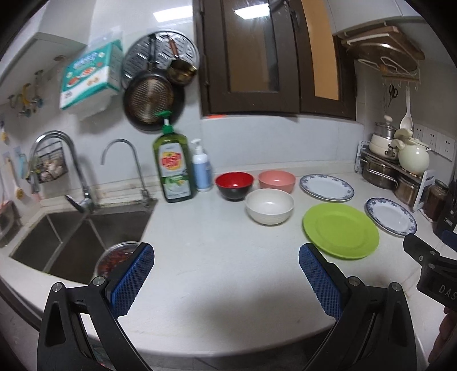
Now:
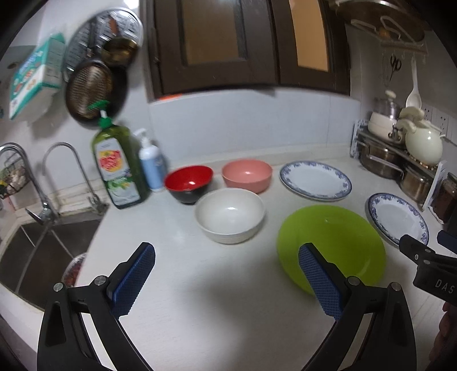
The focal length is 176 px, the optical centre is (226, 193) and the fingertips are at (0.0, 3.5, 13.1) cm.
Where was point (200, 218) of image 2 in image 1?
[248, 207]
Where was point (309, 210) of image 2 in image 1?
[323, 206]
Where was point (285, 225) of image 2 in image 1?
[307, 214]
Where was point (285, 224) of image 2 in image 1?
[307, 213]
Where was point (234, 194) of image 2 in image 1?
[272, 192]
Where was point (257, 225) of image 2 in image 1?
[288, 212]
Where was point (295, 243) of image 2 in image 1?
[314, 227]
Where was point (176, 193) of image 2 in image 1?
[223, 190]
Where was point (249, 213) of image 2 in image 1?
[283, 205]
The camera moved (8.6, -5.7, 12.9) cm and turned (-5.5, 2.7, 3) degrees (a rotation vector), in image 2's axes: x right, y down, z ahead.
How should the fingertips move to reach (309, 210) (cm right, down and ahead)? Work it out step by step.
Same point in image 1: (323, 206)
Lens distortion: large, but it mostly cancels out here
Corrected for the turn = (323, 206) rotated by (5.5, -2.7, -3) degrees = (312, 184)
Parallax in y = 184 - 210 = -26 px
Pixels from centre = 184 - 193 = -9 px
Depth = (focal length * move down - pixels from centre * move ahead) / parallax = (176 * (-5.7) - (-9) * 12.9) / (-26) = (-1003.2 - (-116.1)) / (-26) = -887.1 / (-26) = 34.1 cm
Right of the camera: about 17.7 cm
Down from the camera: about 3.6 cm
From the fingertips = (right, down, depth) - fingertips = (17.7, 3.6, 34.1) - (0.0, 3.5, 13.1) = (17.7, 0.1, 21.0) cm
Between the fingers? no
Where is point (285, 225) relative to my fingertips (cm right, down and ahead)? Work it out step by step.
Same point in image 1: (307, 214)
Lens distortion: small
Corrected for the turn = (307, 214) rotated by (5.5, -2.7, -3) degrees = (297, 193)
Parallax in y = 193 - 225 = -32 px
Pixels from centre = 193 - 193 = 0 px
Depth = (focal length * move down - pixels from centre * move ahead) / parallax = (176 * (-5.7) - 0 * 12.9) / (-32) = (-1003.2 - 0) / (-32) = -1003.2 / (-32) = 31.4 cm
Right of the camera: about 11.1 cm
Down from the camera: about 5.9 cm
From the fingertips = (right, down, depth) - fingertips = (11.1, 5.9, 31.4) - (0.0, 3.5, 13.1) = (11.1, 2.4, 18.3) cm
Between the fingers? no
